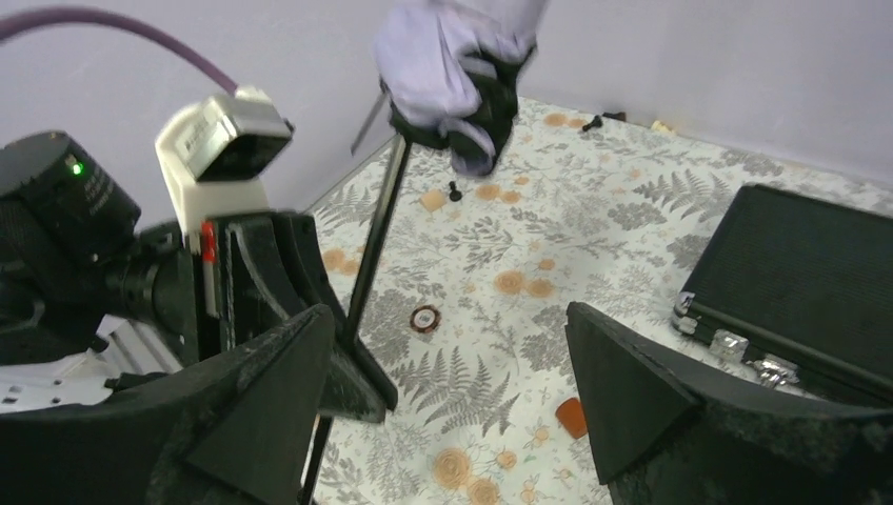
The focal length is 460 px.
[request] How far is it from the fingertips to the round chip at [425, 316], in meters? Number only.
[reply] 0.445
